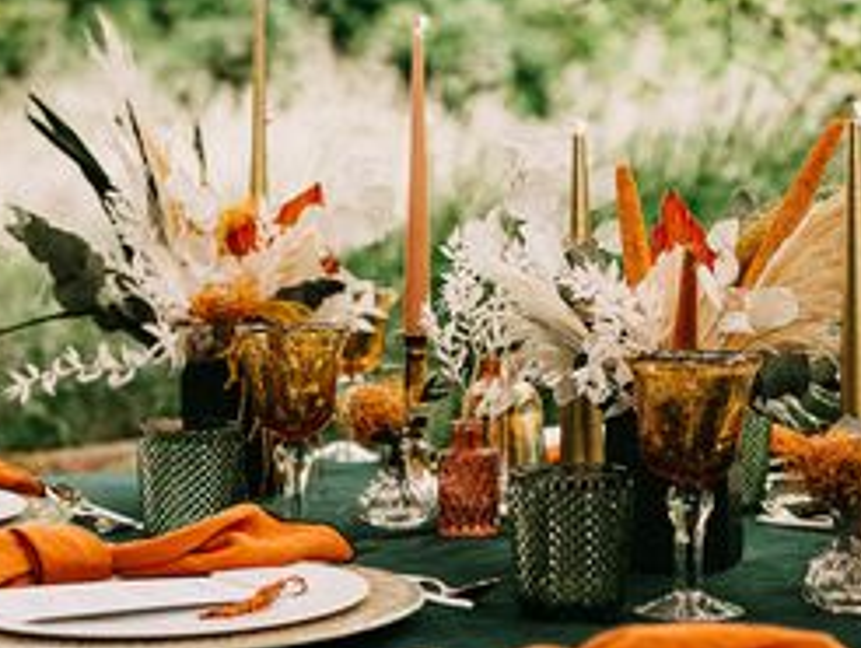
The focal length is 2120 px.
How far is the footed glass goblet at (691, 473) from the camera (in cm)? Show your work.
Edge pixels: (694, 349), (677, 626)
True size ≈ 19.0 cm
Apparent size = sqrt((694 - 677)^2 + (626 - 349)^2) = 278 px
Depth = focal length * true size / apparent size = 2120 * 19.0 / 278 = 144.9 cm
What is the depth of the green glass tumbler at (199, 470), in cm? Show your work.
Edge pixels: (168, 419), (168, 532)
True size ≈ 10.1 cm
Apparent size = 532 - 419 = 113 px
Depth = focal length * true size / apparent size = 2120 * 10.1 / 113 = 189.5 cm
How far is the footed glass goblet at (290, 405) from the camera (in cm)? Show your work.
Edge pixels: (289, 320), (289, 513)
True size ≈ 16.5 cm
Apparent size = 513 - 320 = 193 px
Depth = focal length * true size / apparent size = 2120 * 16.5 / 193 = 181.2 cm
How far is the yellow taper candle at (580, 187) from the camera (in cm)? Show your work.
Edge pixels: (580, 126), (580, 249)
True size ≈ 10.6 cm
Apparent size = 249 - 126 = 123 px
Depth = focal length * true size / apparent size = 2120 * 10.6 / 123 = 182.7 cm
